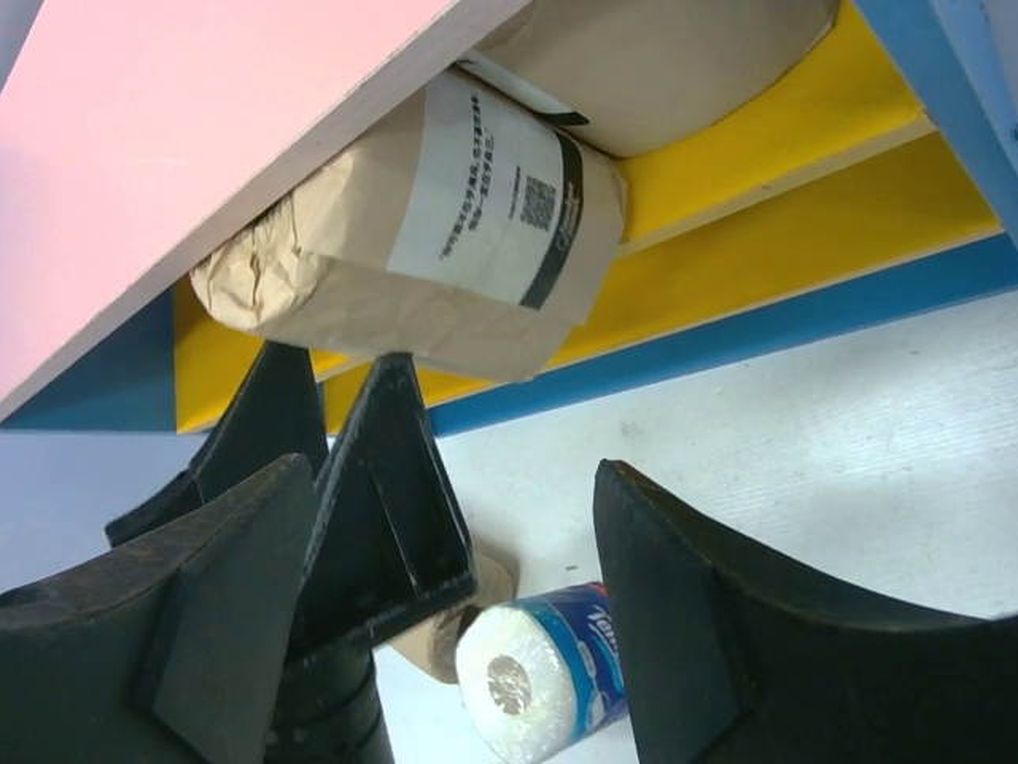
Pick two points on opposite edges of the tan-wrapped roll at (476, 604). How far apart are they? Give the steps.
True span ≈ 11.2 cm
Edge pixels: (418, 666), (508, 571)
Span in the image = √((508 − 418)² + (666 − 571)²) = 131 px
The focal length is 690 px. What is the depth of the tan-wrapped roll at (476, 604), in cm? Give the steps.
Distance = focal length × true span ÷ span in the image = 690 × 11.2 ÷ 131 = 59.0 cm
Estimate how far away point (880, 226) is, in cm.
30.9
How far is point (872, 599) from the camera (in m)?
0.074
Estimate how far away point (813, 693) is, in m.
0.056
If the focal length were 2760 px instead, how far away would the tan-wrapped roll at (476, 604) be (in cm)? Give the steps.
Distance = focal length × true span ÷ span in the image = 2760 × 11.2 ÷ 131 = 236.0 cm
